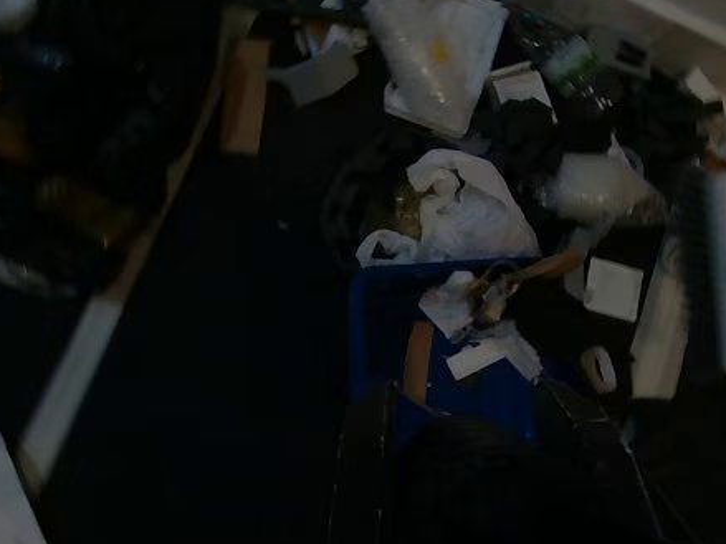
- Is the point at (x=78, y=470) nearer than 30 cm to the camera or not?
- no
- Is the point at (x=491, y=311) nearer than 100 cm to the camera or not?
- yes
- Is the point at (x=556, y=86) nearer than 32 cm to the camera or not?
- no
- Is the point at (x=277, y=402) nearer than 30 cm to the camera or not?
- no
- Is the point at (x=599, y=293) nearer than 100 cm to the camera or not?
- yes
